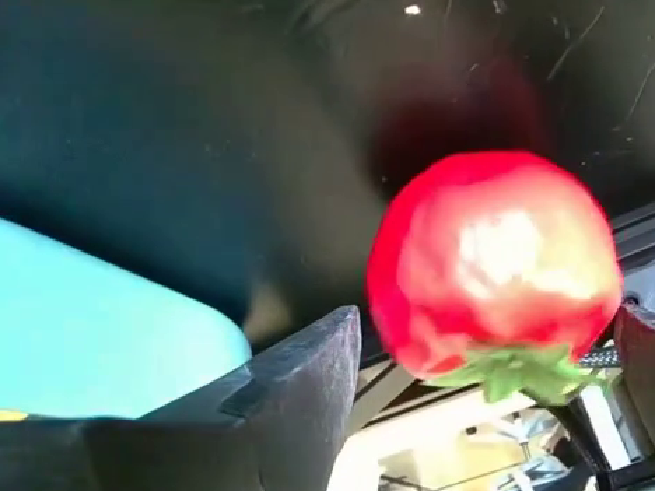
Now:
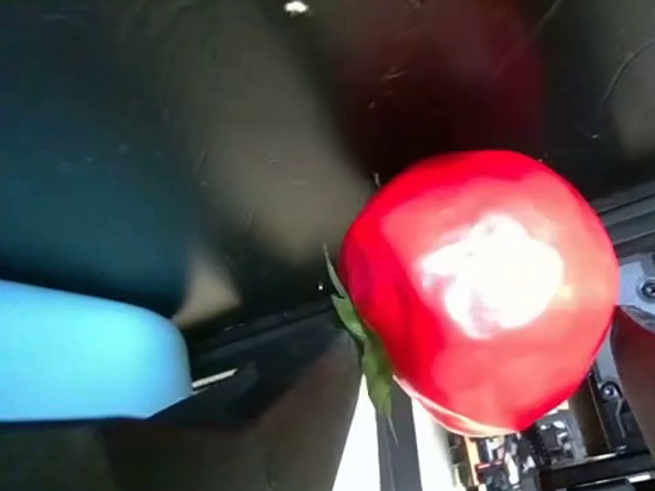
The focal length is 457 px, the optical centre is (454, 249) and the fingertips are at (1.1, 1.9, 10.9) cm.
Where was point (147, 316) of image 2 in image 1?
[221, 320]
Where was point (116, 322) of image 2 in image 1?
[195, 320]
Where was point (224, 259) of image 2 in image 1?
[280, 276]
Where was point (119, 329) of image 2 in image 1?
[196, 327]
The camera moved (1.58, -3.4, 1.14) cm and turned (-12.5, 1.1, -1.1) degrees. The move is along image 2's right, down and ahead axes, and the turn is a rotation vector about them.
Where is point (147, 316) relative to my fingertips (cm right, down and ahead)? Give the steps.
Match in image 1: (221, 320)
Lens distortion: small
With the camera's turn undone = (221, 320) rotated by (12.5, -1.1, 1.1) degrees = (212, 215)
Disparity in y = 215 - 316 = -101 px
Pixels from centre = 215 - 249 = -34 px
Depth = (focal length · move down - pixels from centre · move ahead) / disparity = (457 · (-3.4) - (-34) · 1.14) / (-101) = (-1553.8 - (-38.76)) / (-101) = -1515.04 / (-101) = 15.0 cm
Right of the camera ≈ -10.2 cm
Down from the camera ≈ 2.3 cm
Offset = (right, down, depth) - fingertips = (-10.2, 2.3, 15.0) - (1.1, 1.9, 10.9) = (-11.3, 0.4, 4.1) cm
Would closing now pinch that exact spot? no
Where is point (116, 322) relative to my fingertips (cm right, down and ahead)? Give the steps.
Match in image 1: (195, 320)
Lens distortion: small
With the camera's turn undone = (195, 320) rotated by (12.5, -1.1, 1.1) degrees = (185, 215)
Disparity in y = 215 - 322 = -107 px
Pixels from centre = 215 - 249 = -34 px
Depth = (focal length · move down - pixels from centre · move ahead) / disparity = (457 · (-3.4) - (-34) · 1.14) / (-107) = (-1553.8 - (-38.76)) / (-107) = -1515.04 / (-107) = 14.2 cm
Right of the camera ≈ -10.7 cm
Down from the camera ≈ 2.3 cm
Offset = (right, down, depth) - fingertips = (-10.7, 2.3, 14.2) - (1.1, 1.9, 10.9) = (-11.8, 0.4, 3.3) cm
Would closing now pinch that exact spot? no
